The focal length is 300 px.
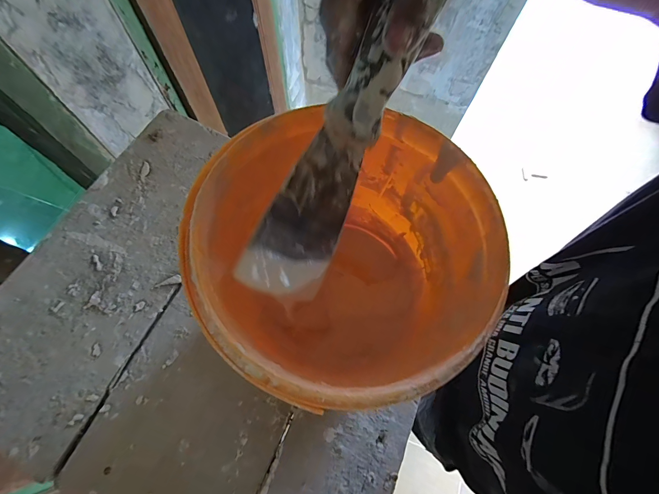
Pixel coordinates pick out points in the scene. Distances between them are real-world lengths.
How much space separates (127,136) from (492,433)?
0.67m

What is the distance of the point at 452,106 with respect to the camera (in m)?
1.06

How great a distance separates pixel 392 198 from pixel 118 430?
0.30 metres

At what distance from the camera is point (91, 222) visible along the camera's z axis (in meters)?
0.31

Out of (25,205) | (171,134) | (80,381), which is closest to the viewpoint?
(80,381)

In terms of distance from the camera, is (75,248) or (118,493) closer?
(118,493)

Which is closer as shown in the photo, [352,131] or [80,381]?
[352,131]

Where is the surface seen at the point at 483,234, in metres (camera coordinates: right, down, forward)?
(0.088, -0.007, 0.172)

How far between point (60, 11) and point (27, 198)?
1.70m

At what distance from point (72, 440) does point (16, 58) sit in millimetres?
418

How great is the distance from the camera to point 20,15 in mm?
335

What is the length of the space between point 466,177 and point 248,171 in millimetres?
132

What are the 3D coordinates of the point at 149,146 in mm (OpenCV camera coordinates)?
(-208, -117, 347)

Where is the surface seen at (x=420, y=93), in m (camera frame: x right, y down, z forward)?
(0.323, -0.543, 1.060)

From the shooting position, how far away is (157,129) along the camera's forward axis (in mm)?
356

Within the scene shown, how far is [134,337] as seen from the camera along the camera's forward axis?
0.917 feet

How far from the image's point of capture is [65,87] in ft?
1.32

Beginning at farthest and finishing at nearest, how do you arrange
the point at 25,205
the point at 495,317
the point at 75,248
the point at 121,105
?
the point at 25,205 → the point at 121,105 → the point at 75,248 → the point at 495,317

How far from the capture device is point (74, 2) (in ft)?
1.24

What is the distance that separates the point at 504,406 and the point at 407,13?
1.154 feet

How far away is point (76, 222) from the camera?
31.0 cm

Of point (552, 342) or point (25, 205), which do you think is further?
point (25, 205)

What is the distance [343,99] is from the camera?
148 mm
